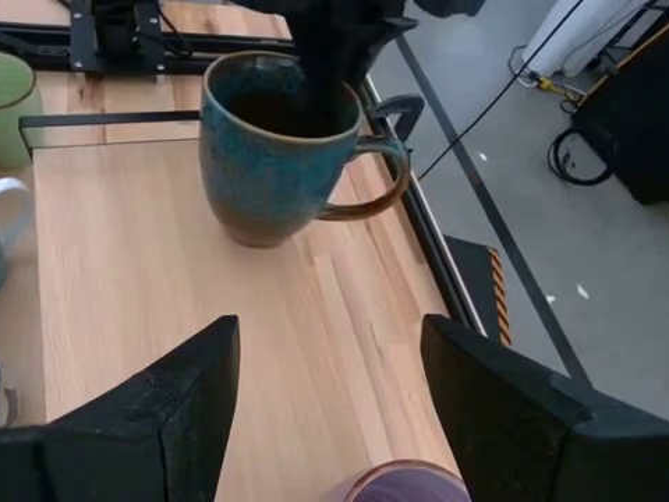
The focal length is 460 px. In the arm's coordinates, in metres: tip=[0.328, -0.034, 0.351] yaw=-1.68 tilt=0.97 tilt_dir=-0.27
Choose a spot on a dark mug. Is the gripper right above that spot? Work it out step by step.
Dark mug: pixel (279, 148)
Where the gripper would land: (236, 472)
Error right in the image ≈ -0.002 m
Error up in the image ≈ 0.142 m
Image right, in the arm's axes = (cos(yaw), sin(yaw)) = (cos(-1.68), sin(-1.68)) = (-0.109, -0.994)
Image up, in the arm's axes = (-sin(yaw), cos(yaw)) = (0.994, -0.109)
Move = error right × image right + error up × image up = -0.002 × (-0.109, -0.994) + 0.142 × (0.994, -0.109) = (0.141, -0.013) m
Target = tip + move = (0.328, -0.034) + (0.141, -0.013) = (0.469, -0.047) m
Distance to move = √(0.141² + (-0.013)²) = 0.142 m
Lined up (within 0.02 m)? 0.142 ≥ 0.02, so no
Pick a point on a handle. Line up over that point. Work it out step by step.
Handle: pixel (4, 186)
Where the gripper would land: (236, 472)
Error right in the image ≈ -0.219 m
Error up in the image ≈ 0.228 m
Image right, in the arm's axes = (cos(yaw), sin(yaw)) = (cos(-1.68), sin(-1.68)) = (-0.109, -0.994)
Image up, in the arm's axes = (-sin(yaw), cos(yaw)) = (0.994, -0.109)
Move = error right × image right + error up × image up = -0.219 × (-0.109, -0.994) + 0.228 × (0.994, -0.109) = (0.251, 0.193) m
Target = tip + move = (0.328, -0.034) + (0.251, 0.193) = (0.579, 0.159) m
Distance to move = √(0.251² + 0.193²) = 0.317 m
Lined up before the move (within 0.02 m)? 0.317 ≥ 0.02, so no
